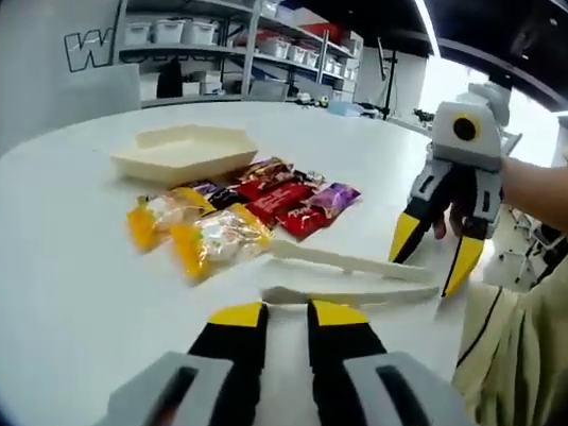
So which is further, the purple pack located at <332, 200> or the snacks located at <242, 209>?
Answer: the purple pack
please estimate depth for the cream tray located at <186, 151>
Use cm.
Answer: 32.8 centimetres.
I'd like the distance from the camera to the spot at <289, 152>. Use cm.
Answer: Roughly 39.5 centimetres from the viewpoint.
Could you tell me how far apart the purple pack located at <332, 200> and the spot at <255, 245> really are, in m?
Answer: That's roughly 0.101 metres.
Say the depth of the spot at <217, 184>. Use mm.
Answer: I'd estimate 247 millimetres.
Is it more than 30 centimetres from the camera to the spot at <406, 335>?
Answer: No.
